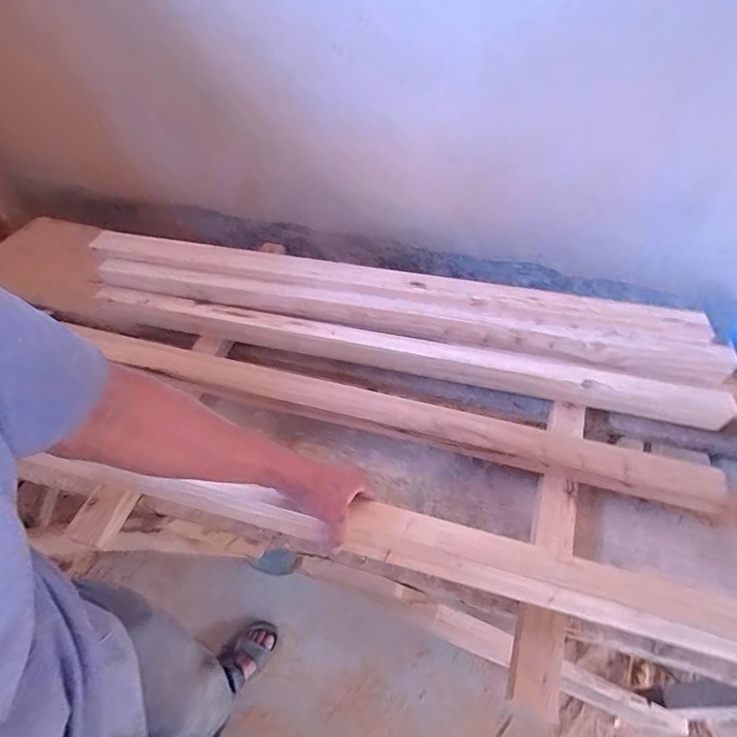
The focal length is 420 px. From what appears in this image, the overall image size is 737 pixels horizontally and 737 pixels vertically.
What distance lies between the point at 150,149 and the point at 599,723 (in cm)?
183.1

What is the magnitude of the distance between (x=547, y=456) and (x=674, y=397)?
0.253 m

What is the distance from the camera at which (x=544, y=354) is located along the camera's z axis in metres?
0.777

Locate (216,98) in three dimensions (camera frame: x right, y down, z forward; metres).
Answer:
(-0.372, -0.659, 1.019)

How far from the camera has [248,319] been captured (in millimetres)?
815

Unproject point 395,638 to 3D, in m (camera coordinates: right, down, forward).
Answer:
(0.075, 0.737, 1.140)

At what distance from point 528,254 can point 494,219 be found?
0.452 ft

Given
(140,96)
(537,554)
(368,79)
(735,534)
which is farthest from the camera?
(140,96)

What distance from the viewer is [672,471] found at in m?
0.634

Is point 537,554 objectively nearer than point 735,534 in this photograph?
Yes

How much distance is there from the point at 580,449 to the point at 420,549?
1.065 feet

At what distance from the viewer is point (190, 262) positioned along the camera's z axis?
85.1 centimetres

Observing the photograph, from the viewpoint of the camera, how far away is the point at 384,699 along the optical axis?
1.063 meters

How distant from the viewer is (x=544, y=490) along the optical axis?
66.7 cm

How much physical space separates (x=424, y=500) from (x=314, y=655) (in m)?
0.737

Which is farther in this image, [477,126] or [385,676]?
[385,676]

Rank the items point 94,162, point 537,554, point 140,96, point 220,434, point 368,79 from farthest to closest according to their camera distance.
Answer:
point 94,162
point 140,96
point 368,79
point 537,554
point 220,434

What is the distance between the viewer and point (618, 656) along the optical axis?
40.72 inches

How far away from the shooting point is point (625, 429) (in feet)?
2.603

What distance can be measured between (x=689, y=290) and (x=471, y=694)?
1119 millimetres

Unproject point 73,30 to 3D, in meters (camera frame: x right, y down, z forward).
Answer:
(-0.658, -0.755, 0.932)

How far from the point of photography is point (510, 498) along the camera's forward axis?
676mm
